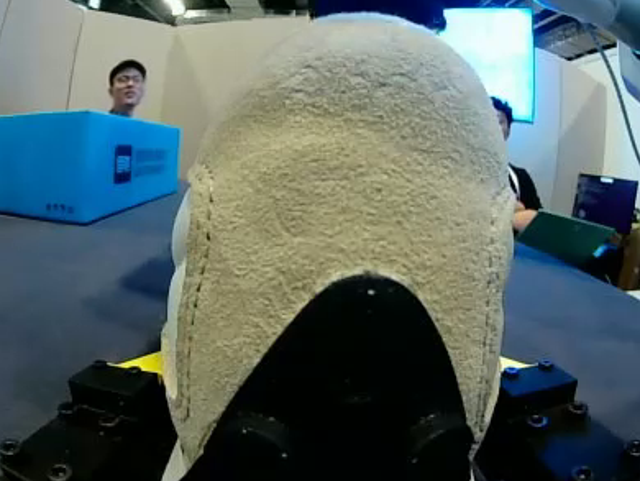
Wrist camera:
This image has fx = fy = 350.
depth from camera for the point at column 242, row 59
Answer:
About 227 cm
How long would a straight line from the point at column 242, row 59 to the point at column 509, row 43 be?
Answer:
About 183 cm
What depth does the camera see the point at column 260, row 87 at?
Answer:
About 7 cm
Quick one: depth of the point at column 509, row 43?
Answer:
About 143 cm
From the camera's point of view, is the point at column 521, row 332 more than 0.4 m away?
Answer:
No
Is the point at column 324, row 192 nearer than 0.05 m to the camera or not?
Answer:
No
